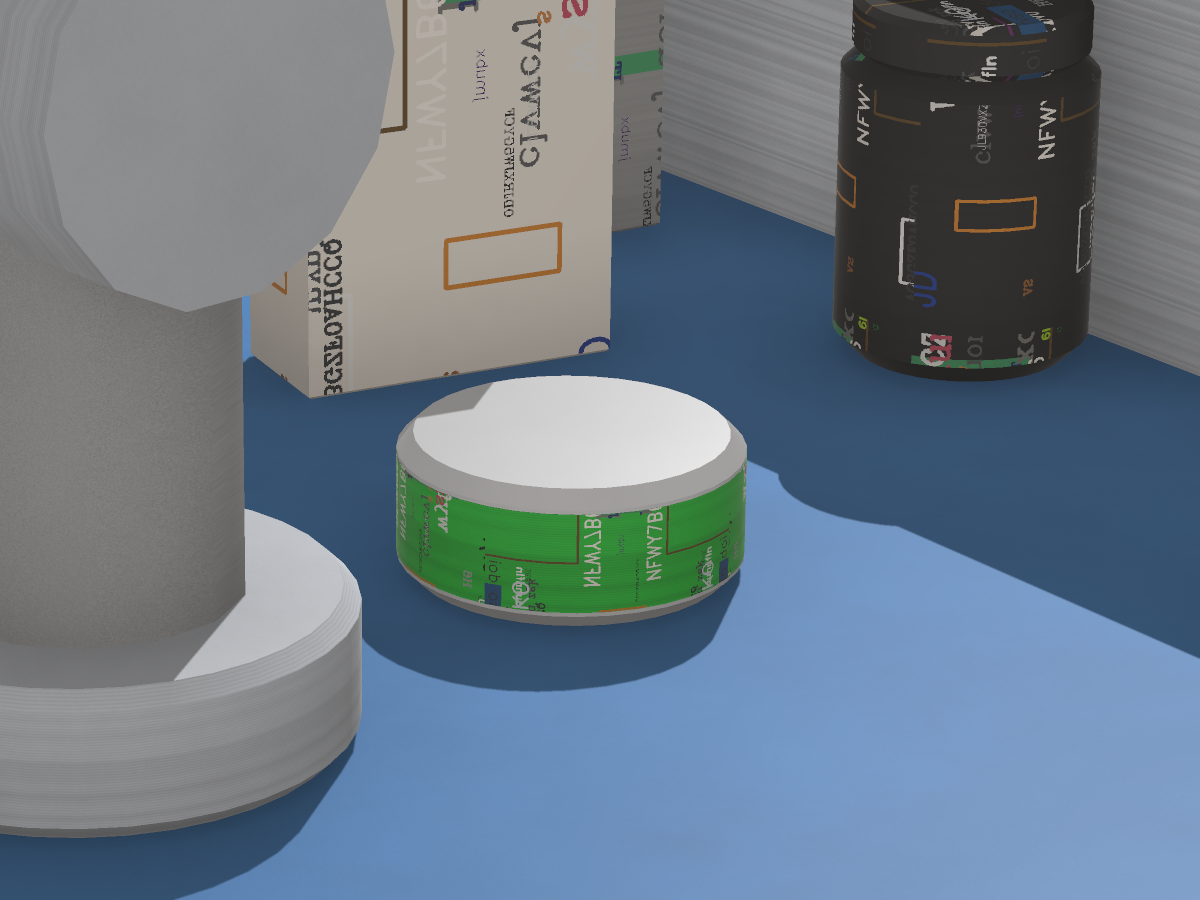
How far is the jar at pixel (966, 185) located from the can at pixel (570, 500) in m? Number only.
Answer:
0.20
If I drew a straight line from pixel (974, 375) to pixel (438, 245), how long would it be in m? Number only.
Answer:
0.15
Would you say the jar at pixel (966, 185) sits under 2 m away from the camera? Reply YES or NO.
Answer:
YES
